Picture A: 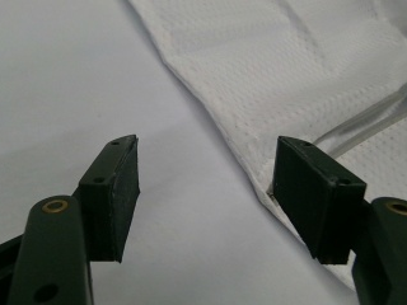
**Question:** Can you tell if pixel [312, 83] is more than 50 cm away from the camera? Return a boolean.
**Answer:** false

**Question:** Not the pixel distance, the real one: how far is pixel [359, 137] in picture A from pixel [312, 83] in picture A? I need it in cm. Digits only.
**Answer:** 6

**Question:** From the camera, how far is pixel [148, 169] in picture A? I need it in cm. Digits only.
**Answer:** 15

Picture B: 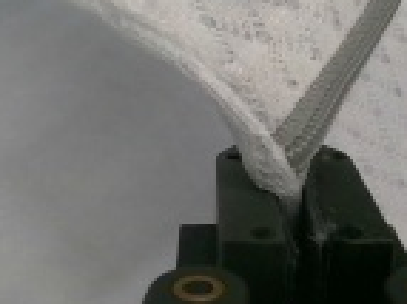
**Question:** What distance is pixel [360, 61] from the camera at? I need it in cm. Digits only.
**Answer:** 13

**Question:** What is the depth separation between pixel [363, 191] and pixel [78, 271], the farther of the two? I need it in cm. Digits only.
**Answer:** 3

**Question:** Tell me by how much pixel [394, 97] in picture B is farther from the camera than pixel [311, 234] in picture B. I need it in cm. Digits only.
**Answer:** 7

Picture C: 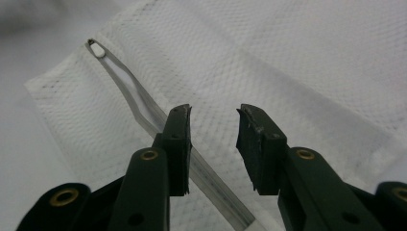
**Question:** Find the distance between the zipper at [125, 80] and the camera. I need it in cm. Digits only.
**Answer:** 21

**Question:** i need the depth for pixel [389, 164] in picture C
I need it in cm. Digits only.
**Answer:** 14

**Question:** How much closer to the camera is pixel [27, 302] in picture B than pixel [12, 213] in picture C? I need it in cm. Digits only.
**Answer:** 6

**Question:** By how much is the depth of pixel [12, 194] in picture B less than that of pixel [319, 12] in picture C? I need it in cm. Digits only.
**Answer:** 9

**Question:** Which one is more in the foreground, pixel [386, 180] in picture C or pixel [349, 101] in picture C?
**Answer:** pixel [386, 180] in picture C

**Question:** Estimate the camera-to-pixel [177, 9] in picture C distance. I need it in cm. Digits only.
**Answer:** 24

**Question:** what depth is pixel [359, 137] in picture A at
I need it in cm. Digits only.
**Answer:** 22

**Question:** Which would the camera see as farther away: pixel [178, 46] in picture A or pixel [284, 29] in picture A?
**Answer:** pixel [284, 29] in picture A

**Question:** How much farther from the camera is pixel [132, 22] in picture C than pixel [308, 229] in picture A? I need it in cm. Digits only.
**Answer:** 15

